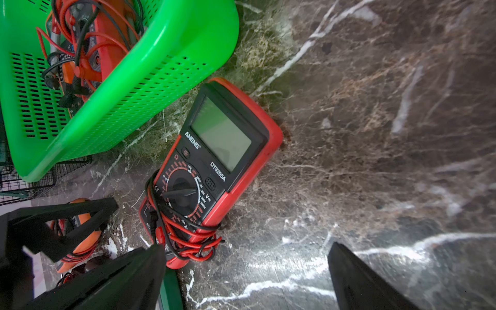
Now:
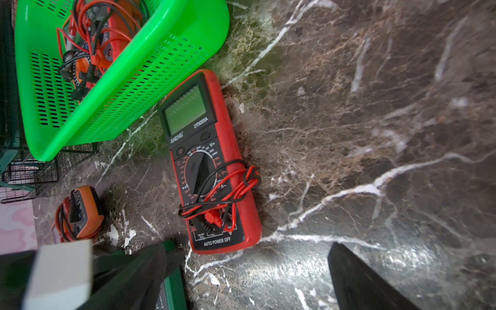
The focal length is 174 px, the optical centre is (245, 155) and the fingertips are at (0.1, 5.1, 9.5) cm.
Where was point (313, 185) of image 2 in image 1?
[335, 235]
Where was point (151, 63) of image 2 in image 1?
[145, 85]
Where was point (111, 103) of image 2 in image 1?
[102, 123]
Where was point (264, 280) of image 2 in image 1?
out of view
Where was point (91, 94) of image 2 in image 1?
[78, 117]
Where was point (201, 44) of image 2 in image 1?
[205, 59]
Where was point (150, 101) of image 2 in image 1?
[146, 117]
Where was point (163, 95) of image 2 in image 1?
[160, 110]
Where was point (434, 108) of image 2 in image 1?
out of view
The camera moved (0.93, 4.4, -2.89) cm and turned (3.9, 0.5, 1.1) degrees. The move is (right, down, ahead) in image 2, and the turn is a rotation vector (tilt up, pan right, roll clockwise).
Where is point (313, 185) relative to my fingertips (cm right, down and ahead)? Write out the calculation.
Match in image 1: (335, 235)
Lens distortion: small
With the camera's turn undone = (335, 235) rotated by (-3.9, -0.5, -1.1) degrees = (338, 248)
Shift in y = 248 - 185 = 63 px
Pixels from centre = 248 - 155 = 93 px
Depth = (focal length · move down - pixels from centre · move ahead) / shift = (174 · 4.4 - 93 · (-2.89)) / 63 = (765.6 - (-268.77)) / 63 = 1034.37 / 63 = 16.4 cm
Right of the camera ≈ 6.4 cm
Down from the camera ≈ 2.6 cm
Offset = (right, down, depth) - fingertips = (6.4, 2.6, 16.4) - (0.1, 5.1, 9.5) = (6.3, -2.5, 6.9) cm
Between the fingers? no
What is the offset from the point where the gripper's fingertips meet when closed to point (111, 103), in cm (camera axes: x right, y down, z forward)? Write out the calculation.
Match in image 1: (102, 123)
Lens distortion: small
With the camera's turn undone = (102, 123) rotated by (-3.9, -0.5, -1.1) degrees = (100, 138)
Shift in y = 138 - 103 = 35 px
Pixels from centre = 138 - 155 = -17 px
Depth = (focal length · move down - pixels from centre · move ahead) / shift = (174 · 4.4 - (-17) · (-2.89)) / 35 = (765.6 - 49.13) / 35 = 716.47 / 35 = 20.5 cm
Right of the camera ≈ -15.9 cm
Down from the camera ≈ -5.7 cm
Offset = (right, down, depth) - fingertips = (-15.9, -5.7, 20.5) - (0.1, 5.1, 9.5) = (-16.0, -10.8, 11.0) cm
Between the fingers? no
